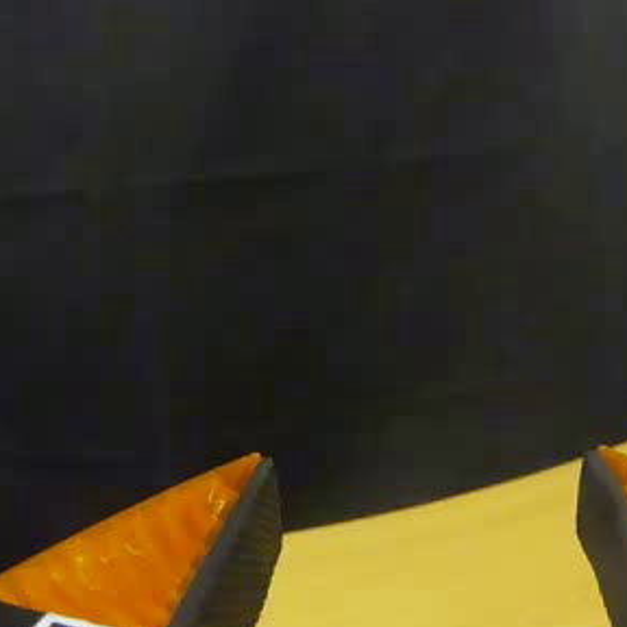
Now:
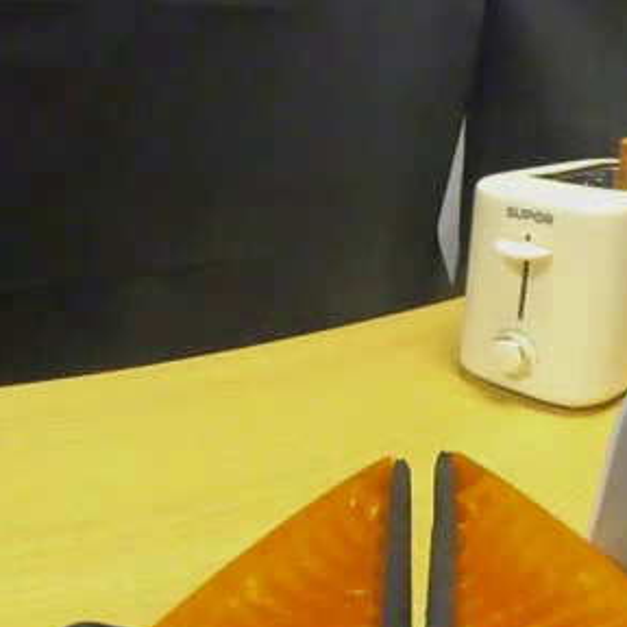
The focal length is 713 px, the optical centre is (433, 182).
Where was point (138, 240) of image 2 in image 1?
[393, 381]
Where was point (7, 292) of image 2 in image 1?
[268, 436]
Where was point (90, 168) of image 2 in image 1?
[341, 319]
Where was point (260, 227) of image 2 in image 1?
[508, 358]
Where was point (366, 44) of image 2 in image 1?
[588, 172]
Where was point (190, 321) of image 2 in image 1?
[447, 451]
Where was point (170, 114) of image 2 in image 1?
[413, 261]
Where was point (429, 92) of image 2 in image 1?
out of view
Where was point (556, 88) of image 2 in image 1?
out of view
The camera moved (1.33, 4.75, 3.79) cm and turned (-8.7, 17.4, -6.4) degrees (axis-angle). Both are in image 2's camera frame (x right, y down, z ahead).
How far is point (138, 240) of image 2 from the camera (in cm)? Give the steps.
Match in image 1: (393, 381)
Lens distortion: too large to triangulate
Estimated depth ≈ 69.1 cm
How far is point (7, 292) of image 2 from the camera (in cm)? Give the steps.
Match in image 1: (268, 436)
Lens distortion: too large to triangulate
Estimated depth ≈ 60.9 cm
